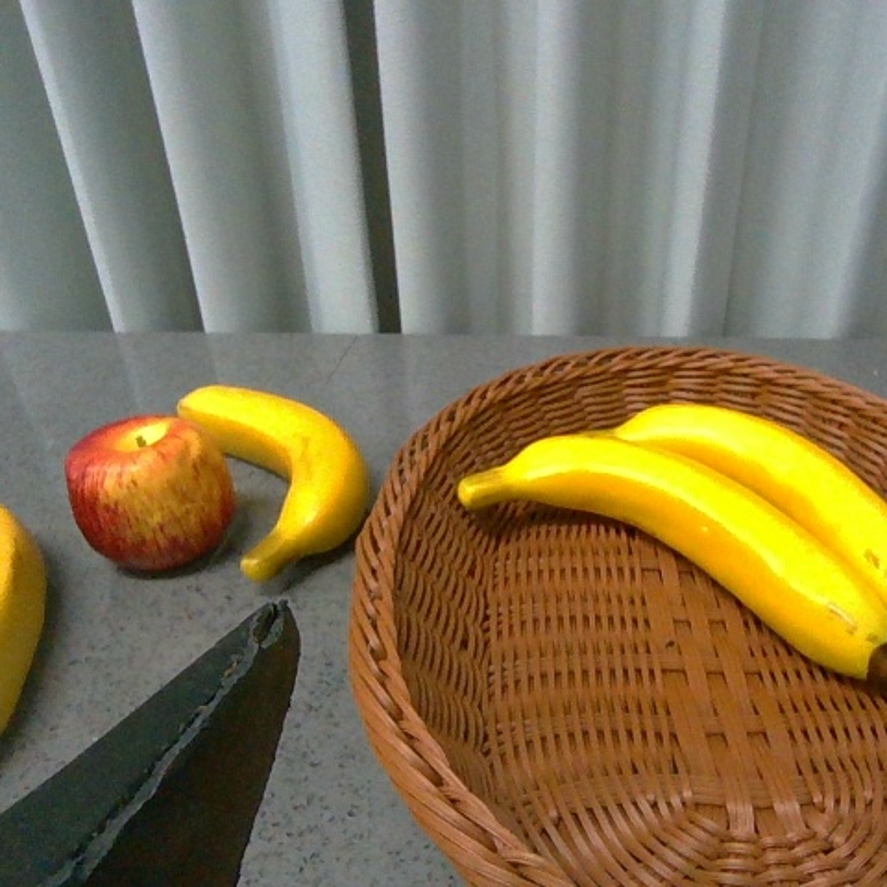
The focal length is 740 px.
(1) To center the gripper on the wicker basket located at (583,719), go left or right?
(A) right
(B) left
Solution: (A)
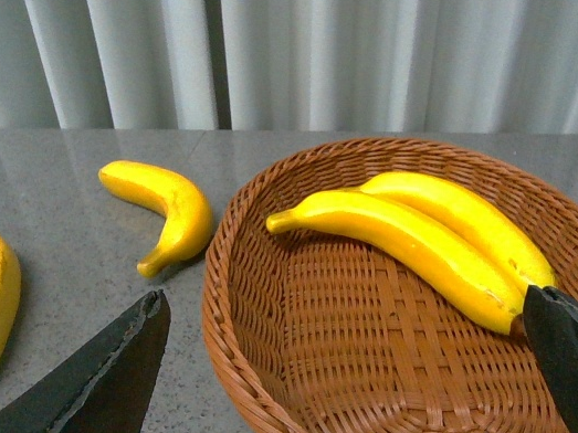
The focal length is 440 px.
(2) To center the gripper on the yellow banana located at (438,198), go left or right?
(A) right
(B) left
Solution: (A)
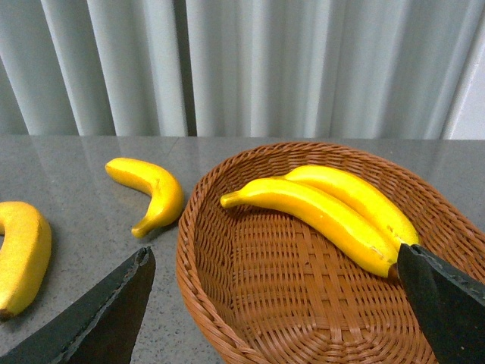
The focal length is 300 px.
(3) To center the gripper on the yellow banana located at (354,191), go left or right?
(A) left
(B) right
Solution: (B)
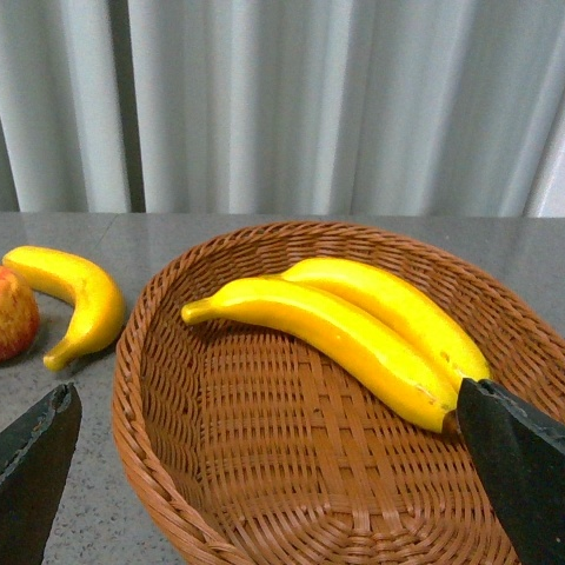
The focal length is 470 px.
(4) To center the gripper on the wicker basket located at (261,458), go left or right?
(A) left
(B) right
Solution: (B)
